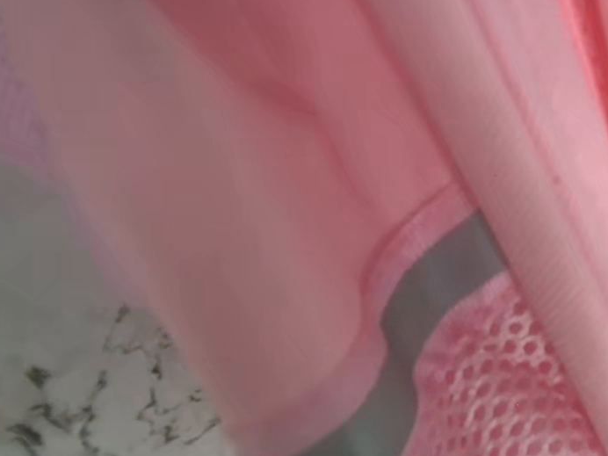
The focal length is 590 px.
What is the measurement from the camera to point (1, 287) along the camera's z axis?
123mm

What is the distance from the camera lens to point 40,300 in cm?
12.5

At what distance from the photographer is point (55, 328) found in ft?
0.411

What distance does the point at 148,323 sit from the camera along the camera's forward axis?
0.130 m

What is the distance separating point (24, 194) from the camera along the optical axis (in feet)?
0.409

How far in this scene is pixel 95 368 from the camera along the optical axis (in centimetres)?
12.7

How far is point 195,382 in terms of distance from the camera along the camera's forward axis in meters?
0.132
